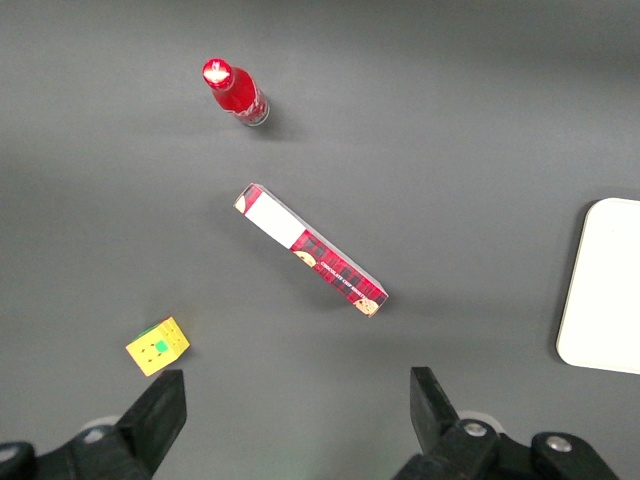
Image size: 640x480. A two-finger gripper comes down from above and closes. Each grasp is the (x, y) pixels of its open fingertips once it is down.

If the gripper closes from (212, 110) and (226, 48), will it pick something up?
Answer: Yes

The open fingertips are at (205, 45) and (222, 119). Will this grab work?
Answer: Yes

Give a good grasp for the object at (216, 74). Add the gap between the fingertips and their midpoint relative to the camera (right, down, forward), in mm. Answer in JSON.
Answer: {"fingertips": [[209, 104], [246, 65]], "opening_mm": 52, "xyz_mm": [-91, -154, 372]}

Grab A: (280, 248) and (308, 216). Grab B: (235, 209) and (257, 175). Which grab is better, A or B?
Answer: A

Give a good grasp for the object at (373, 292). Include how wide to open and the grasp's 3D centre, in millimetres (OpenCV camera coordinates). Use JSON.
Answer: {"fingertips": [[299, 262], [325, 230]], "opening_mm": 56, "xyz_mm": [-14, 2, 524]}

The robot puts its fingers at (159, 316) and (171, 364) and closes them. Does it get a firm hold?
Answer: Yes

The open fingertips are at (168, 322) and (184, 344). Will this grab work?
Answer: No

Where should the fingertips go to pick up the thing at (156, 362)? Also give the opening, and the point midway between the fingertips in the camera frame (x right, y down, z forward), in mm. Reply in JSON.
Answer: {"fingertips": [[145, 321], [178, 363]], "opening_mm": 81, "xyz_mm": [-243, 147, 583]}

